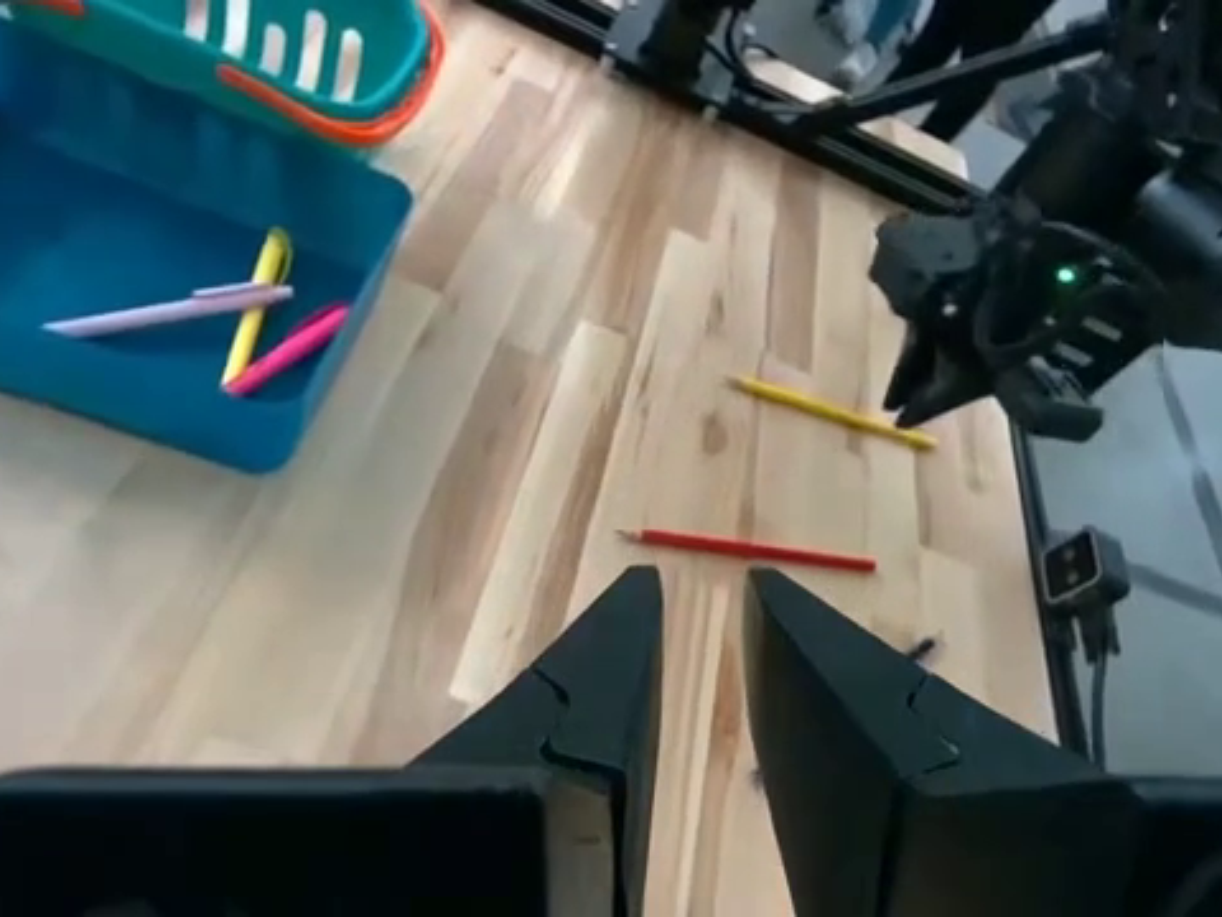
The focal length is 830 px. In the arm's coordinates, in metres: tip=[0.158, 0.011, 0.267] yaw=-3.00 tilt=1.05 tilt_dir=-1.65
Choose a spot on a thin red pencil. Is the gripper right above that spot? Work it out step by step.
Thin red pencil: pixel (665, 538)
Going straight down, the gripper lands: below the image
Gap right in the image ≈ 0.112 m
Gap up in the image ≈ 0.209 m
Image right, in the arm's axes = (cos(yaw), sin(yaw)) = (cos(-3.00), sin(-3.00)) = (-0.990, -0.141)
Image up, in the arm's axes = (-sin(yaw), cos(yaw)) = (0.141, -0.990)
Move = gap right · image right + gap up · image up = 0.112 · (-0.990, -0.141) + 0.209 · (0.141, -0.990) = (-0.081, -0.223) m
New position = tip + move = (0.158, 0.011) + (-0.081, -0.223) = (0.077, -0.212) m
Distance to move = √((-0.081)² + (-0.223)²) = 0.237 m
Lined up (within 0.02 m)? 0.237 ≥ 0.02, so no
